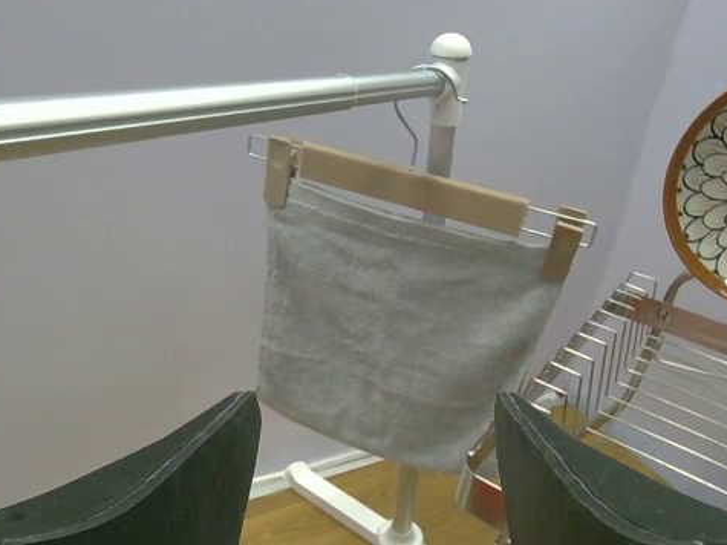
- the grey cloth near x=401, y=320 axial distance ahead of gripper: 0.257 meters
